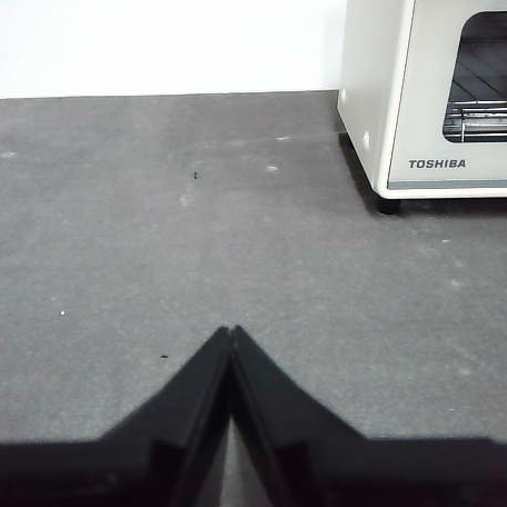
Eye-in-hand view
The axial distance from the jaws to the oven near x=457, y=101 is 247 mm.
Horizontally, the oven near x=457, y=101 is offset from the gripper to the right.
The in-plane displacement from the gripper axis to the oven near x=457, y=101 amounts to 157 mm to the right and 39 mm up.
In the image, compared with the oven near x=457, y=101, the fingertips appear lower.
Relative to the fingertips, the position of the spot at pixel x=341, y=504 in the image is lower.
